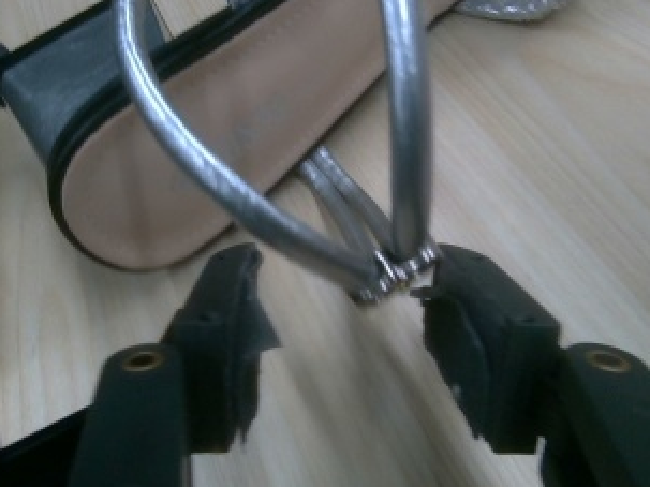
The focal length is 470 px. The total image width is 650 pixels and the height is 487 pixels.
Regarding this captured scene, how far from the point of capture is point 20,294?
0.141 metres

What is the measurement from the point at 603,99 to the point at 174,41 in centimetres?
12.9

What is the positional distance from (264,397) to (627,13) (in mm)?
175

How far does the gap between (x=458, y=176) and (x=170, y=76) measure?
0.086 m

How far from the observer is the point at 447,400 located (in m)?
0.112

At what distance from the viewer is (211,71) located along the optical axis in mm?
102

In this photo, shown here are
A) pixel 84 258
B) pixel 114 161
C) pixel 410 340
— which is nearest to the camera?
pixel 114 161

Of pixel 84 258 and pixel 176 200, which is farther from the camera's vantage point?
pixel 84 258

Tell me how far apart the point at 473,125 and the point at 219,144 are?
0.082 meters

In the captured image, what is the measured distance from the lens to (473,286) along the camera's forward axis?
7.9 centimetres

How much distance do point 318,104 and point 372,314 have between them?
0.060m

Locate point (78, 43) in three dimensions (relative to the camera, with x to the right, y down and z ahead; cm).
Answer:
(-6.3, -5.1, 11.6)

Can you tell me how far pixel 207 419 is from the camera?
68 millimetres

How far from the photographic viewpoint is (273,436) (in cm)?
11.2

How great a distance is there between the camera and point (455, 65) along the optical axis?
0.164m

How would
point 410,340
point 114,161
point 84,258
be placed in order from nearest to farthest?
point 114,161, point 410,340, point 84,258

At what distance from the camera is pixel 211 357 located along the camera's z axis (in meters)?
0.067

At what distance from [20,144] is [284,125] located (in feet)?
0.385

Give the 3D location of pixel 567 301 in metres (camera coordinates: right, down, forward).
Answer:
(0.061, 0.015, 0.120)

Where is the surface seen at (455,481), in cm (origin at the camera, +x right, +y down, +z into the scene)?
(2.9, 5.3, 10.3)

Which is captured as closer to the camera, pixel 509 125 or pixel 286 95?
pixel 286 95

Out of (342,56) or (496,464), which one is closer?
(496,464)

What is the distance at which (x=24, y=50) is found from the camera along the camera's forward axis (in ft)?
0.392
